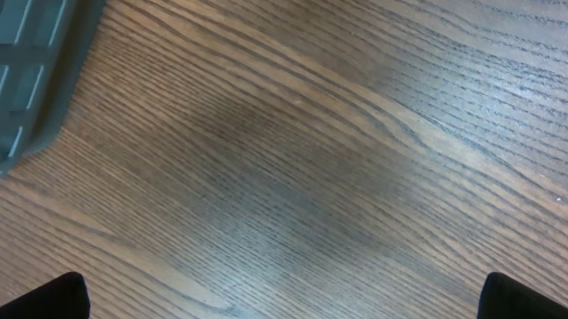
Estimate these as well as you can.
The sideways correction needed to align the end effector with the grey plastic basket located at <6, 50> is 0.120 m left.
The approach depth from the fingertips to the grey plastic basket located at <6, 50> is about 0.097 m.
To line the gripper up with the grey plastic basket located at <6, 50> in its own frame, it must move 0.045 m up.
